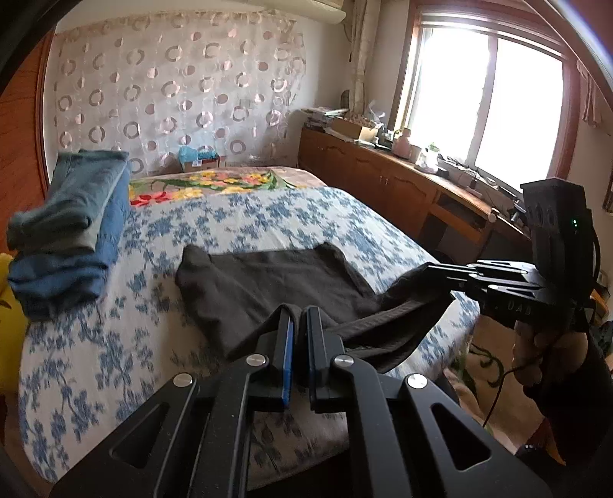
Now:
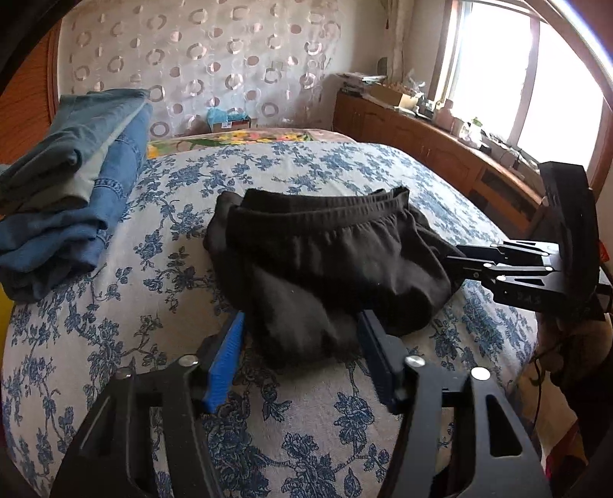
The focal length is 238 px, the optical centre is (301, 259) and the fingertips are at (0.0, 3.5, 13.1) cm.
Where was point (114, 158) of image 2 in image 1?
[108, 216]
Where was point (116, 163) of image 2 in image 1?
[110, 221]
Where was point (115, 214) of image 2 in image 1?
[112, 259]
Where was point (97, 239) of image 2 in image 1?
[100, 277]
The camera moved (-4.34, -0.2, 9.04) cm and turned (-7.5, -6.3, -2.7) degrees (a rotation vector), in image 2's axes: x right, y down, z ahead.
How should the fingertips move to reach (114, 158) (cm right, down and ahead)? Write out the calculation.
Match in image 1: (108, 216)
Lens distortion: too large to triangulate
Depth by eye ~ 16.4 cm
Right of the camera ~ -18.4 cm
Down from the camera ~ -10.0 cm
Offset = (right, down, depth) - fingertips = (-18.4, -10.0, 16.4) - (0.0, 3.5, 13.1) = (-18.4, -13.5, 3.3) cm
Would the fingertips close on that exact spot? no
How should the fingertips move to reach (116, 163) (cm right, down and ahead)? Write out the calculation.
Match in image 1: (110, 221)
Lens distortion: too large to triangulate
Depth by eye ~ 16.5 cm
Right of the camera ~ -18.0 cm
Down from the camera ~ -9.4 cm
Offset = (right, down, depth) - fingertips = (-18.0, -9.4, 16.5) - (0.0, 3.5, 13.1) = (-18.0, -12.9, 3.4) cm
Would the fingertips close on that exact spot? no
